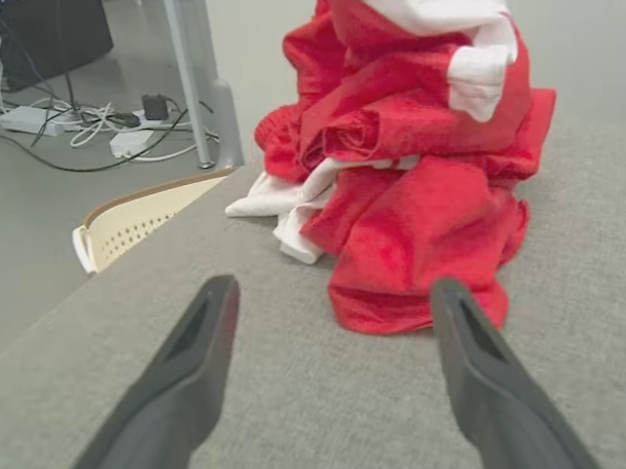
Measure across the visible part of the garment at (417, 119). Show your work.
Physical size ≈ 13.1 cm
Edges: (297, 91), (543, 149)
Size in pixels = √((543 - 297)² + (149 - 91)²) = 253 px
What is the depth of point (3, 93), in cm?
158.9
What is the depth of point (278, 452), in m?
0.186
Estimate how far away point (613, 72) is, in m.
0.645
